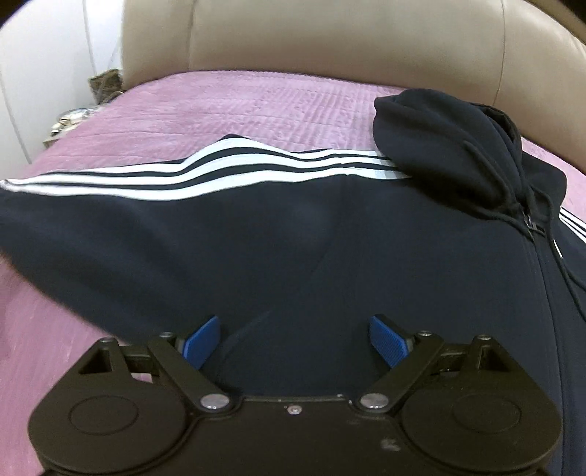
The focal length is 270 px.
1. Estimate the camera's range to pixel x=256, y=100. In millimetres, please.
I'd estimate 394 millimetres.
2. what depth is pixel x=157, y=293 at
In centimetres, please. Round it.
Looks like 15 centimetres.
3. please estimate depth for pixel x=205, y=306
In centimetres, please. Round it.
Pixel x=205, y=306 sits about 15 centimetres away.
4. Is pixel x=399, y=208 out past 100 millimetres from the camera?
yep
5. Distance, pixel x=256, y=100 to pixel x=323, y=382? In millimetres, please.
Best guess: 425 millimetres.
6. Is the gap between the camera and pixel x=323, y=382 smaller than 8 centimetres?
nope
